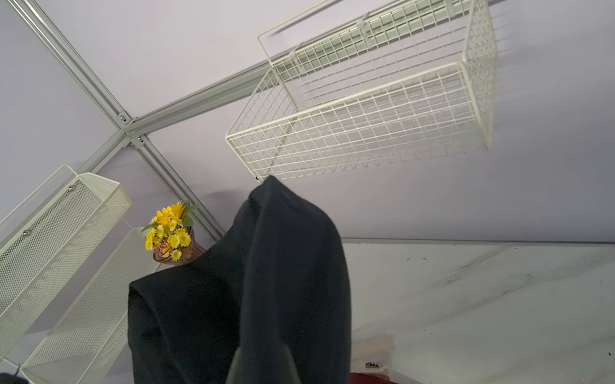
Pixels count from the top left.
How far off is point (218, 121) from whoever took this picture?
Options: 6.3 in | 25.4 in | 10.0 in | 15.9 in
25.4 in
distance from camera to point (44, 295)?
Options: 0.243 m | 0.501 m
0.501 m
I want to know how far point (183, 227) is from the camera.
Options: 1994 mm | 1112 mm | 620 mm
620 mm
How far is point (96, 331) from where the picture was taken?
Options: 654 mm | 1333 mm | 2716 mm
654 mm
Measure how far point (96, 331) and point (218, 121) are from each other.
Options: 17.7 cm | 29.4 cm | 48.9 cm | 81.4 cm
48.9 cm
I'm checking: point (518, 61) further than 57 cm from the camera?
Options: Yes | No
No
